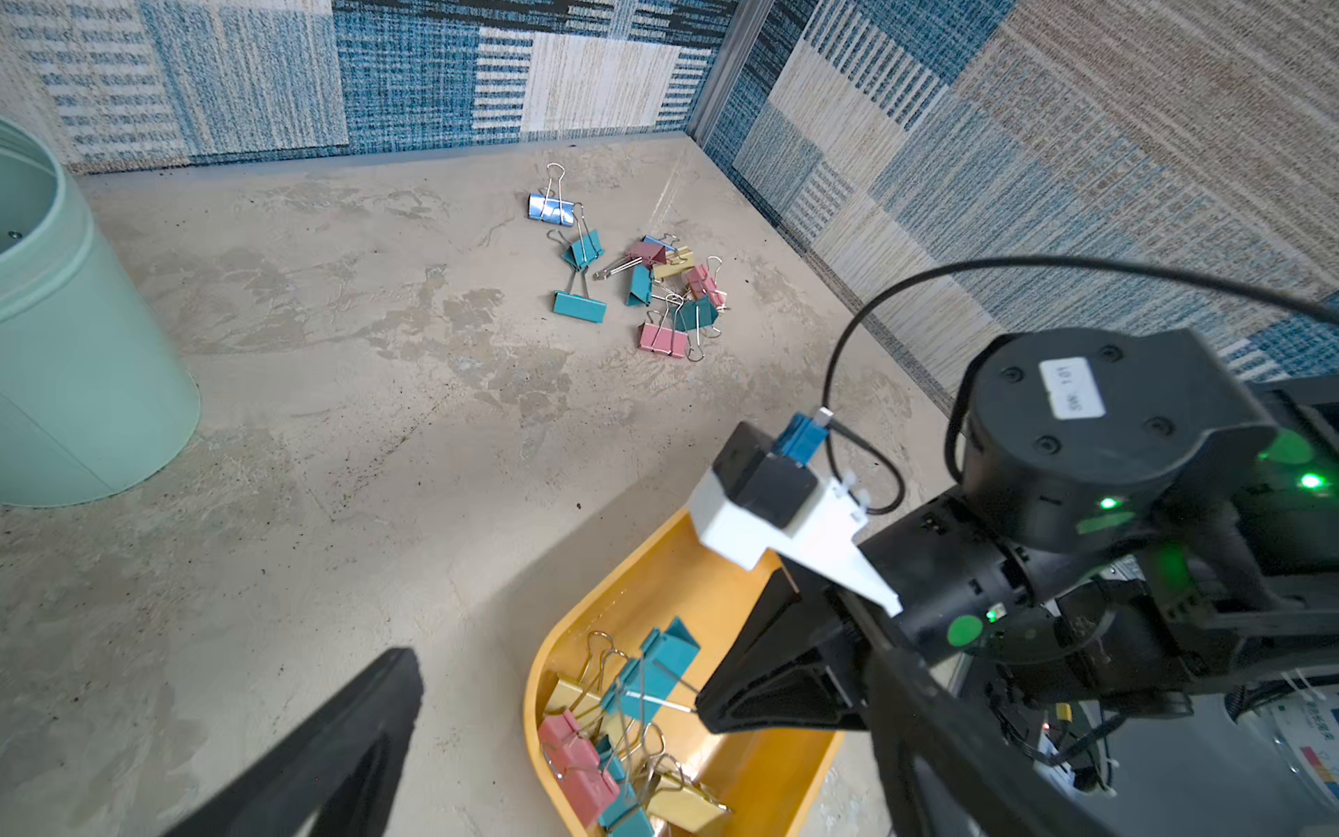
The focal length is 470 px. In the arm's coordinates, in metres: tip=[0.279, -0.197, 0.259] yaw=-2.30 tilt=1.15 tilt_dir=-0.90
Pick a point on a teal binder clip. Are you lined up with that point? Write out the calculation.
Teal binder clip: at (639, 298)
Where the gripper would land if lowered straight down: (499, 747)
Gap right in the image ≈ 0.072 m
Gap up in the image ≈ 0.369 m
Image right, in the arm's axes = (cos(yaw), sin(yaw)) = (cos(-2.30), sin(-2.30)) = (-0.666, -0.746)
Image up, in the arm's axes = (-sin(yaw), cos(yaw)) = (0.746, -0.666)
Move = gap right · image right + gap up · image up = 0.072 · (-0.666, -0.746) + 0.369 · (0.746, -0.666) = (0.227, -0.299) m
Goal = tip + move = (0.279, -0.197) + (0.227, -0.299) = (0.506, -0.496) m
Distance to move = √(0.227² + (-0.299)²) = 0.375 m
Lined up (within 0.02 m)? 0.375 ≥ 0.02, so no
